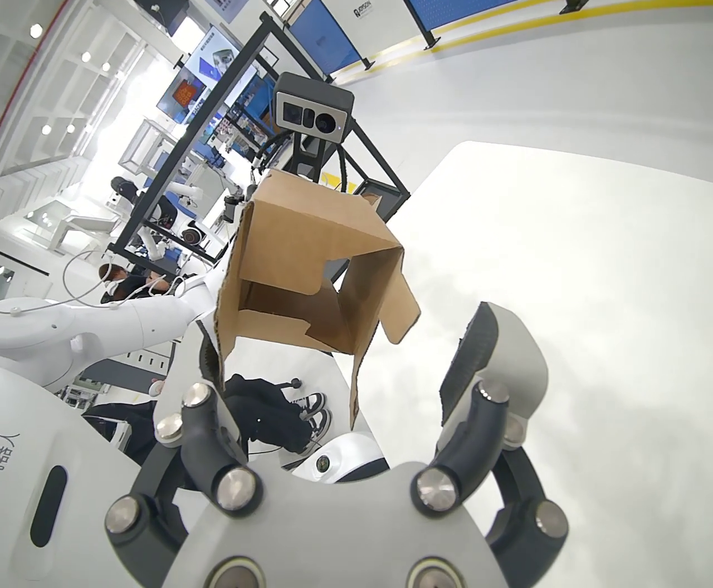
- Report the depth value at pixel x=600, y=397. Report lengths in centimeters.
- about 29.7cm
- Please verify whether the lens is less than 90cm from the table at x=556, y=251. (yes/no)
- yes
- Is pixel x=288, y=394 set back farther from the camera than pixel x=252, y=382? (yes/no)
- yes
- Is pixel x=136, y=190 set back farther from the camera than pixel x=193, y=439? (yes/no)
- yes
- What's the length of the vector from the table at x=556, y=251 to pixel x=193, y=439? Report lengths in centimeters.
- about 50.8cm
